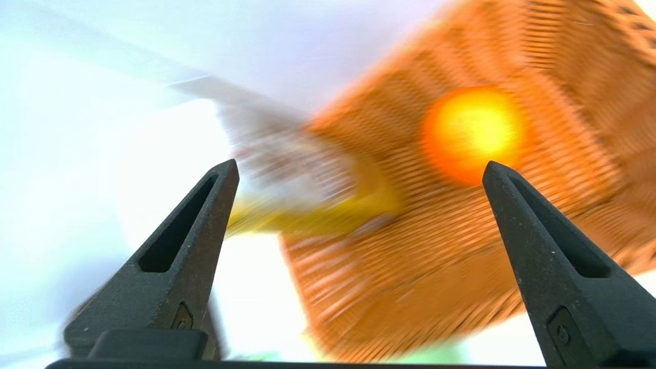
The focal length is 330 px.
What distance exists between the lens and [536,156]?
261mm

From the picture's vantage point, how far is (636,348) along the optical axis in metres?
0.06

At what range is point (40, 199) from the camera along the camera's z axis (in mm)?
370

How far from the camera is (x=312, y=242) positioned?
0.32 m

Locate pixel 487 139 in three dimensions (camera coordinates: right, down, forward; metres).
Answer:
(0.104, -0.031, 0.221)

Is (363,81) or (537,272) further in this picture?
(363,81)

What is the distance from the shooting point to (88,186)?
0.38 m

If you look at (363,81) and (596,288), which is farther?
(363,81)

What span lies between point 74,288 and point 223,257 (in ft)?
0.68

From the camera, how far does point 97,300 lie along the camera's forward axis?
0.218ft

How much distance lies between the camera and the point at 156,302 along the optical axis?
0.218ft

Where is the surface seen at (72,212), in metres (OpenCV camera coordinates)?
(-0.305, 0.031, 0.389)

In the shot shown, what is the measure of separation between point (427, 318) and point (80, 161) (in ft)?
1.24

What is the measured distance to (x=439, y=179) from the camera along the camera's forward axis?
307mm

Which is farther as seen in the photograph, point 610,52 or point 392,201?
point 392,201

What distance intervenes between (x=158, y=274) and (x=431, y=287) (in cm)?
24.9

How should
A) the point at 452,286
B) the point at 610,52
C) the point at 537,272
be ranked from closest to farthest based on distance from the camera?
the point at 537,272
the point at 610,52
the point at 452,286

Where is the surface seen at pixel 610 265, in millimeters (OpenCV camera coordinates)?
(64, 18, 75)

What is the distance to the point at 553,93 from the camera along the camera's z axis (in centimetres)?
25.8

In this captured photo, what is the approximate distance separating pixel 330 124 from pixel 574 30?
0.18m

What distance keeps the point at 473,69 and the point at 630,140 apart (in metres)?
0.12

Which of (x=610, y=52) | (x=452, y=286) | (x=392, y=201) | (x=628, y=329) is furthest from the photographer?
(x=392, y=201)

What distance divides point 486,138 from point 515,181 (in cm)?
12.9
